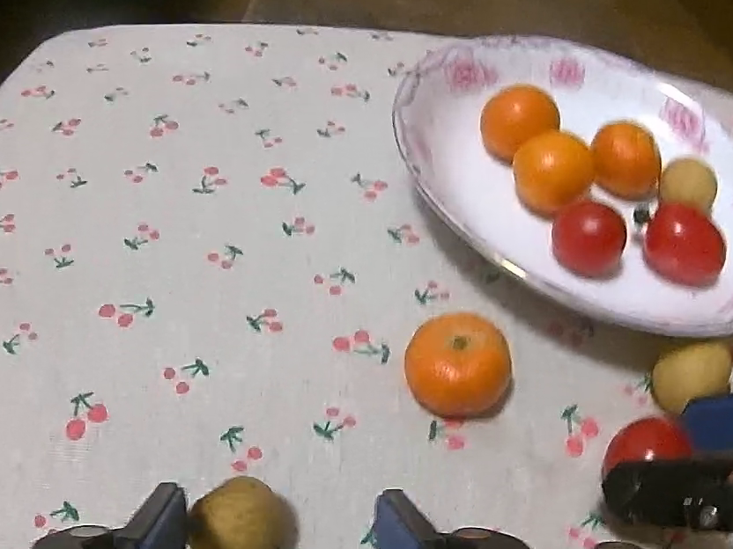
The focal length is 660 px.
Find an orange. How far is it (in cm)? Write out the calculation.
Location: (457, 364)
Endpoints: (404, 372), (510, 359)
Span in pixels = sqrt((510 - 404)^2 + (372 - 359)^2) = 107 px
Real span ≈ 3.4 cm
Distance = focal length * real span / span in pixels = 660 * 3.4 / 107 = 21.0 cm
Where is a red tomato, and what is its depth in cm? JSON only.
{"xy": [683, 245], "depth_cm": 21.8}
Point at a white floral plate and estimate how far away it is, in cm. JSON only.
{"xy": [595, 86], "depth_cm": 29.2}
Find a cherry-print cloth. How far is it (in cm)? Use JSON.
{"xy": [173, 261], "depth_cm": 24.1}
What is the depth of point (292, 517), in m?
0.19
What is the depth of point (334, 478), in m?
0.20
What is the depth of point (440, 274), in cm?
24.1
